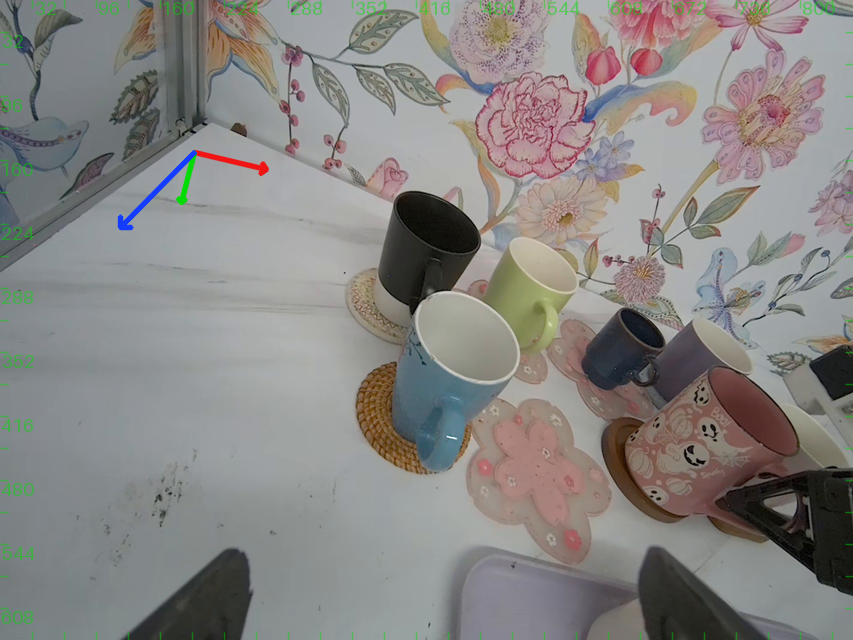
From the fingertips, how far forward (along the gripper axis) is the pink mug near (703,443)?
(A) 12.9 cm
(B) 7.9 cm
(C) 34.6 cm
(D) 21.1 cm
D
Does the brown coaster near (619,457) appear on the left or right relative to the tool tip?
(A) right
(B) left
A
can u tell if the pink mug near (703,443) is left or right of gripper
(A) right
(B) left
A
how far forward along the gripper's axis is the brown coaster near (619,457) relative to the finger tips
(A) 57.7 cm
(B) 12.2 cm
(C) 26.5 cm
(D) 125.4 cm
C
